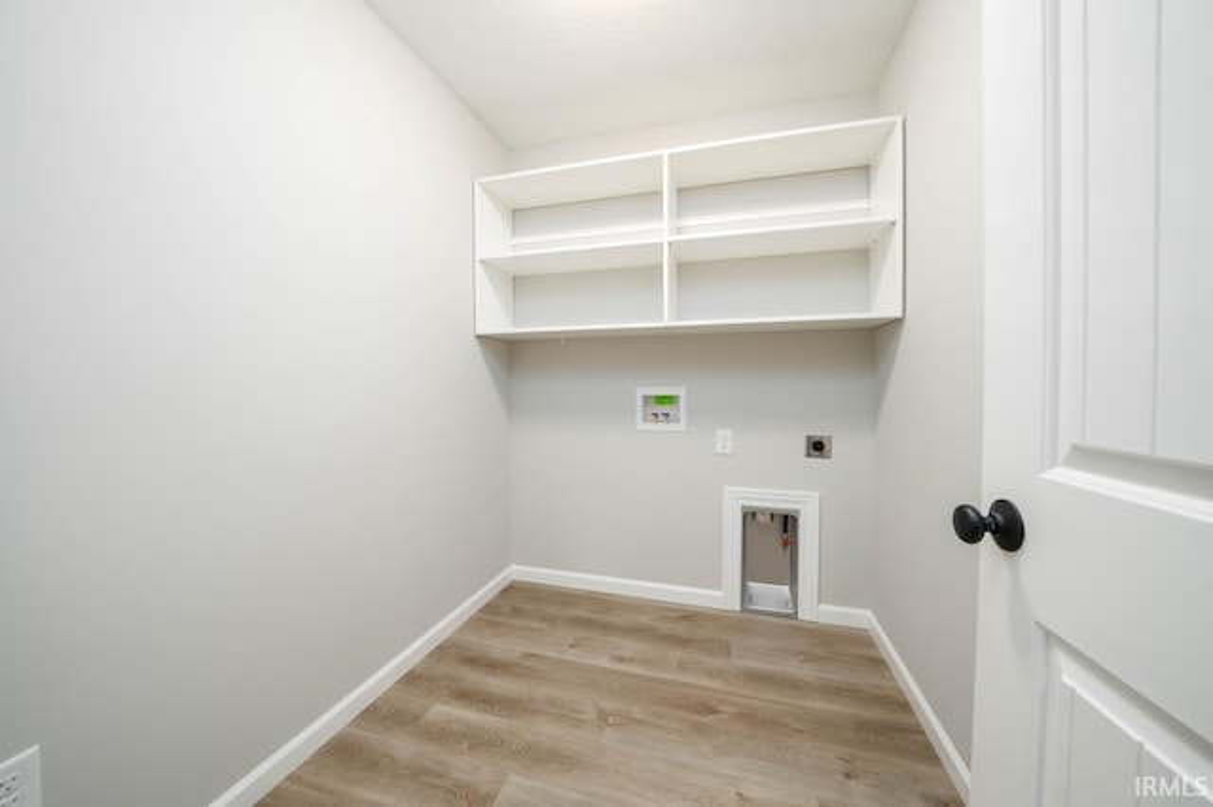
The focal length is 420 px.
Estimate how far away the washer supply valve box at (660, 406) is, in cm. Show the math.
Endpoints: (636, 408), (685, 408)
Physical size ≈ 25.7 cm
Size in the image = 685 - 636 = 49 px
Distance = focal length · physical size / size in the image = 420 · 25.7 / 49 = 220.3 cm
